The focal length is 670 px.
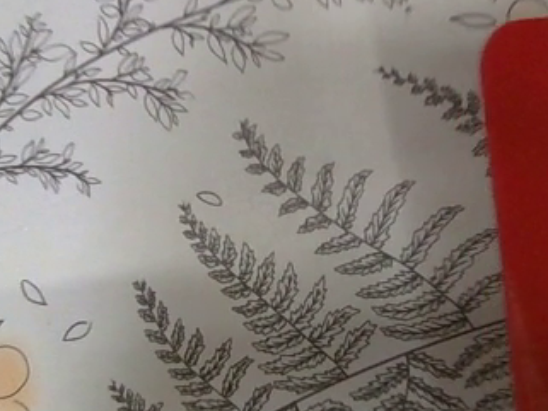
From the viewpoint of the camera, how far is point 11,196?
0.141 m

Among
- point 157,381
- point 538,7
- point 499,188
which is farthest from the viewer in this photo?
point 157,381

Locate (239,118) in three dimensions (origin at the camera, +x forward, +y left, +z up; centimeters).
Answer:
(12.8, 0.7, 1.7)

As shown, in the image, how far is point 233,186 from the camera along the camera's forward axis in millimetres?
129

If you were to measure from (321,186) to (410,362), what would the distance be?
36 mm

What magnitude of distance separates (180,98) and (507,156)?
6.6cm

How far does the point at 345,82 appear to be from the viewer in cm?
12.3

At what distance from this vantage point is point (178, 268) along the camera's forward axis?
0.133m

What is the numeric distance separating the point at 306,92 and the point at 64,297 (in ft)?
0.212

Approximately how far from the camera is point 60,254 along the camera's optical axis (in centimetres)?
13.9

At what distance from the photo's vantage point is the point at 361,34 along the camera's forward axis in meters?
0.121

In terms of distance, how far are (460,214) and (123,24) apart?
75 mm

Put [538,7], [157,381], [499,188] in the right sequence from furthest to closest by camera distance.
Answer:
1. [157,381]
2. [538,7]
3. [499,188]

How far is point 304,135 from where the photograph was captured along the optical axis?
0.411 feet

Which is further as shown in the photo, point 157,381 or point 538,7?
point 157,381

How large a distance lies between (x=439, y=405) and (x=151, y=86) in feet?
0.267

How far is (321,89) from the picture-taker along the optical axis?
0.124m

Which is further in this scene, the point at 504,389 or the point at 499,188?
the point at 504,389

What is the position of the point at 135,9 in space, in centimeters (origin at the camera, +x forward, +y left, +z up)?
(13.1, 2.8, 3.9)

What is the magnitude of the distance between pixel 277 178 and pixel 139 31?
41 mm

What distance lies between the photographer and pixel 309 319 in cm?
12.8

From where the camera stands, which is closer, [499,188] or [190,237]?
[499,188]

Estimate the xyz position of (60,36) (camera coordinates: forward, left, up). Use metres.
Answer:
(0.135, 0.044, 0.035)
